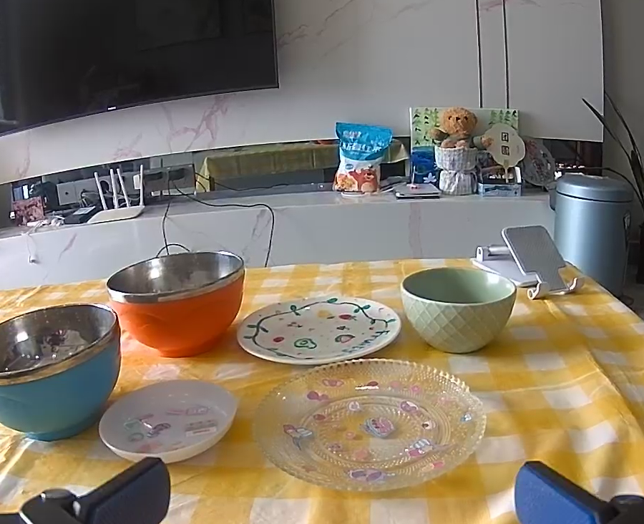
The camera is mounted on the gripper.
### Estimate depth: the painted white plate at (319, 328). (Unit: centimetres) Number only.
48.6

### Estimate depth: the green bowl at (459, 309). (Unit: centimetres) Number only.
39.3

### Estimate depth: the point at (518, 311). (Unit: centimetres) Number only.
50.7

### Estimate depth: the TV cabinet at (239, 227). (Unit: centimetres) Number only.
171.1

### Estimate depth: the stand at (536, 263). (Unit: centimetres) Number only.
55.9

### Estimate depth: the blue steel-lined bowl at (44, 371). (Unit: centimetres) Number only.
29.9

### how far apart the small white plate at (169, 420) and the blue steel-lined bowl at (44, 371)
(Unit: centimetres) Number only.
9.7

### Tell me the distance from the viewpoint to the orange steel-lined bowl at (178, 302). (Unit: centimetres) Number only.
41.7

